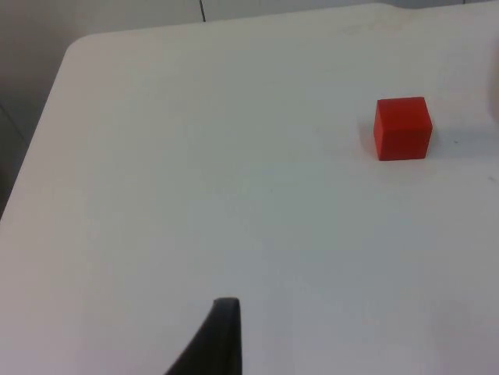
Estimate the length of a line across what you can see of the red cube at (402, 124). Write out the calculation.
True span ≈ 6.5 cm
Edge pixels: (401, 99), (404, 159)
Apparent span = √((404 - 401)² + (159 - 99)²) = 60 px
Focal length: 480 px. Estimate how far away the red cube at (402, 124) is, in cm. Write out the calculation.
Distance from the camera = focal length · true span / apparent span = 480 · 6.5 / 60 = 52.0 cm
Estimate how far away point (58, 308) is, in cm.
44.9
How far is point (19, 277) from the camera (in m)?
0.48
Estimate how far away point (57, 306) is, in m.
0.45
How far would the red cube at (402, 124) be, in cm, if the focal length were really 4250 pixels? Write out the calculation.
Distance from the camera = focal length · true span / apparent span = 4250 · 6.5 / 60 = 460.4 cm
